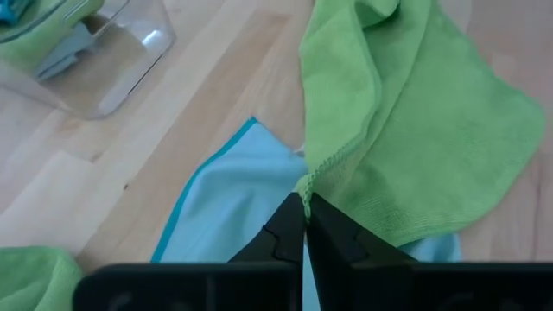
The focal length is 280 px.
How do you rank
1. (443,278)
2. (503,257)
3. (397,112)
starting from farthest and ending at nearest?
(397,112), (503,257), (443,278)

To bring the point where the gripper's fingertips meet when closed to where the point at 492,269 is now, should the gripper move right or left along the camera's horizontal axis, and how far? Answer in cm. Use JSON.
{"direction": "right", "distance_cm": 1.7}

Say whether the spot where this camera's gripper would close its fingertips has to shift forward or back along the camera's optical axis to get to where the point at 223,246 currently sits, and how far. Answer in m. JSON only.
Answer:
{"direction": "forward", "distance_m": 0.092}

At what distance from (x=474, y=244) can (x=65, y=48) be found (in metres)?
0.437

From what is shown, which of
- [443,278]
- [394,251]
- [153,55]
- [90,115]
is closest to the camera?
[443,278]

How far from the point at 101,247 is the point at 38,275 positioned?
4.0cm

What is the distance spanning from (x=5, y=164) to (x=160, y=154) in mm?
160

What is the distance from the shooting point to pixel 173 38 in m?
0.335

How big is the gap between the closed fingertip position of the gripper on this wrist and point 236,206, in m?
0.117

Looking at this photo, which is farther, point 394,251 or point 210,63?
point 210,63

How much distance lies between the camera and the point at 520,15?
0.965 ft

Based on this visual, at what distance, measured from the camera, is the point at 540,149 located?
8.82 inches

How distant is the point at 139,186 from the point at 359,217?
18.8 cm

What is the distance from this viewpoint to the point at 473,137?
226 millimetres

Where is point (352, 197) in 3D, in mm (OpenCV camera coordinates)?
(55, 30, 209)

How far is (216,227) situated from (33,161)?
8.24 inches

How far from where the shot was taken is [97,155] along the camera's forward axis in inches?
10.50

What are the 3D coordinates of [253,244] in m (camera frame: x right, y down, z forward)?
(-0.006, 0.020, 0.066)

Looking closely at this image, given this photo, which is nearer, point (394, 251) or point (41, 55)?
point (394, 251)

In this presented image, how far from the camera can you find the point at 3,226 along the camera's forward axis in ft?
0.792

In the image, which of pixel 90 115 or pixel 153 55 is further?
pixel 153 55

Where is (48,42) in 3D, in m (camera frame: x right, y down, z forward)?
(-0.243, -0.122, 0.292)

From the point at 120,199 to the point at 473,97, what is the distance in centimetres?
32.1

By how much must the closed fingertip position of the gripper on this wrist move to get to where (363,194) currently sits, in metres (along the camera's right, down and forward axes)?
(0.054, 0.009, 0.101)

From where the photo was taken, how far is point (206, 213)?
22.1 cm

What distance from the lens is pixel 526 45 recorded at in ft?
0.902

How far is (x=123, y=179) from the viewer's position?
0.251 meters
